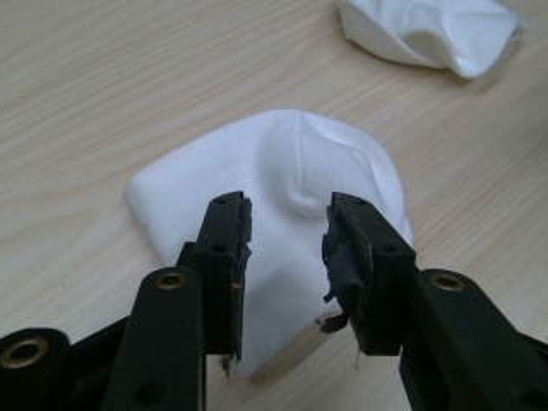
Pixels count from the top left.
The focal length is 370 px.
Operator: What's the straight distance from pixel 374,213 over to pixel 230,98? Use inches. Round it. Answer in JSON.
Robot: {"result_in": 5}
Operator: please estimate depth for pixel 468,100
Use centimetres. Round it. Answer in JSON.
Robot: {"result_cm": 19}
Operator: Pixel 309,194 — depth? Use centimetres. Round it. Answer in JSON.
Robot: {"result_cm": 13}
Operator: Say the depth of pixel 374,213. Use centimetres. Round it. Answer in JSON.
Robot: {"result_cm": 9}
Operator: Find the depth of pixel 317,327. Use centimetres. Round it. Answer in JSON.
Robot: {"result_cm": 13}
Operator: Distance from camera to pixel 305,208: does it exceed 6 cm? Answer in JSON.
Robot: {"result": true}
